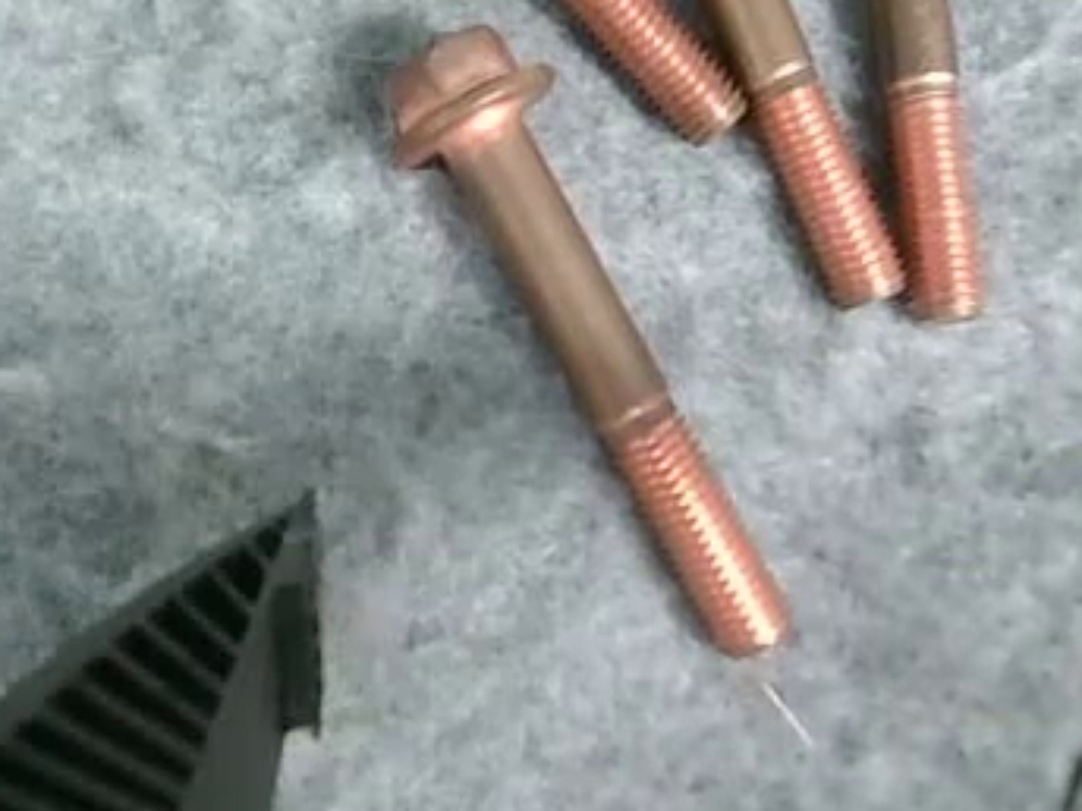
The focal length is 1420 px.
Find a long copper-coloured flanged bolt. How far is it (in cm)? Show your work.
Position in the image: (460, 95)
Endpoints: (439, 39), (676, 573)
Size in the image = √((676 − 439)² + (573 − 39)²) = 584 px
Physical size ≈ 6.5 cm
Depth = focal length × physical size / size in the image = 1420 × 6.5 / 584 = 15.8 cm
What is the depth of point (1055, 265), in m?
0.18
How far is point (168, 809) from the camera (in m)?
0.09
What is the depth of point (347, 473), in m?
0.15
